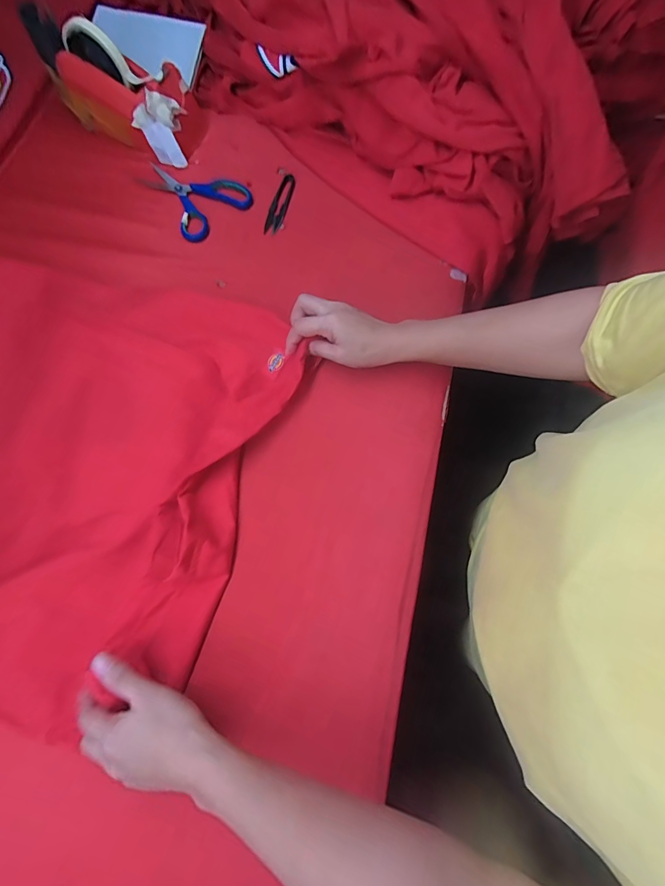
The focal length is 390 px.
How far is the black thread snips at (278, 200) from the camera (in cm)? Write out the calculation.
Edges: (290, 173), (270, 233)
Physical size parallel to the image plane ≈ 9.0 cm
Size in pixels = √((290 − 270)² + (233 − 173)²) = 63 px
Depth = focal length × physical size / size in pixels = 390 × 9.0 / 63 = 55.7 cm
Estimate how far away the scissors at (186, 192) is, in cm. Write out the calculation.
Edges: (154, 164), (209, 235)
Physical size parallel to the image plane ≈ 13.0 cm
Size in pixels = √((209 − 154)² + (235 − 164)²) = 90 px
Depth = focal length × physical size / size in pixels = 390 × 13.0 / 90 = 56.3 cm
